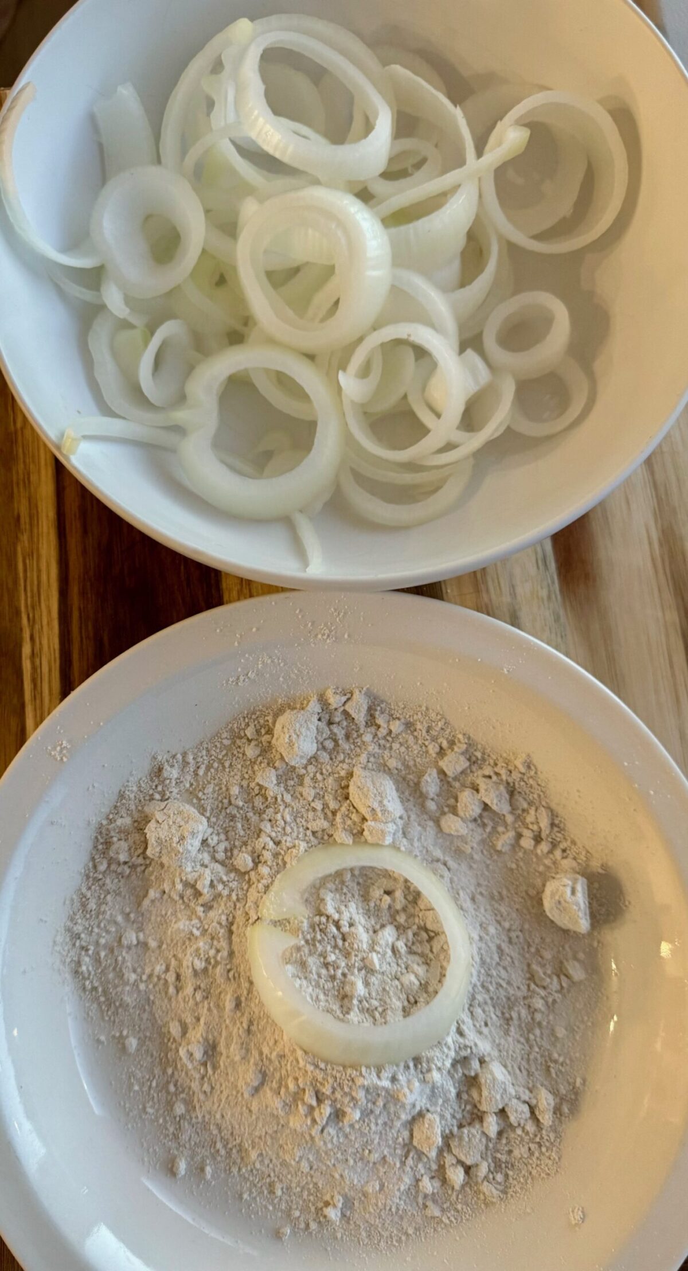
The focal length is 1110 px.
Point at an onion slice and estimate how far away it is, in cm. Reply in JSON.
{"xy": [321, 1022], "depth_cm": 33.2}
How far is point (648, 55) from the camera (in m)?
0.290
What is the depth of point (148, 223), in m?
0.309
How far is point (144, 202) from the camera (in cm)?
30.4
